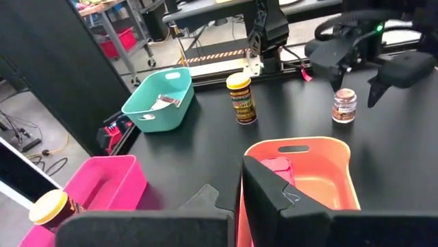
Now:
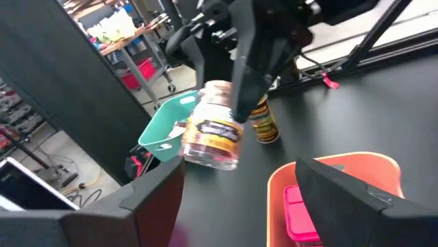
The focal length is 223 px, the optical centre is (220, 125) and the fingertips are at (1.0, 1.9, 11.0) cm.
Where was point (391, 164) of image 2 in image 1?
[344, 148]
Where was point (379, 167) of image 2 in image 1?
[334, 150]
